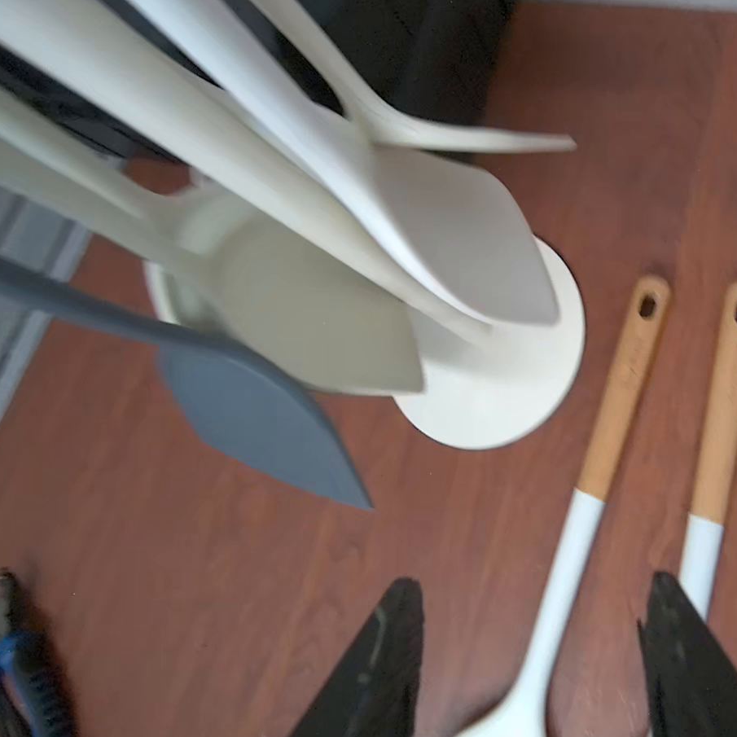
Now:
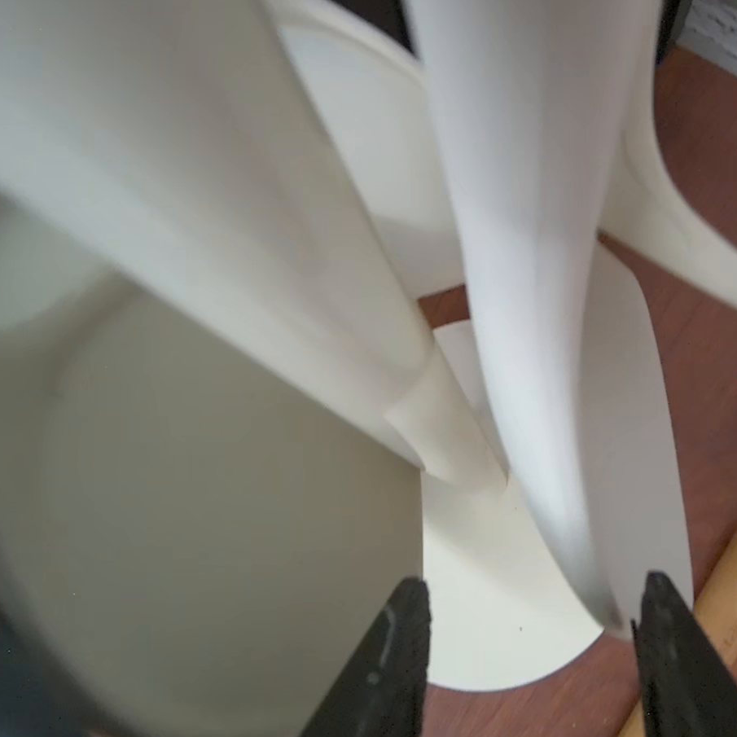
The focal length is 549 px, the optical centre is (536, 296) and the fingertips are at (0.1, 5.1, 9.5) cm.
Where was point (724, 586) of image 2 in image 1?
[628, 321]
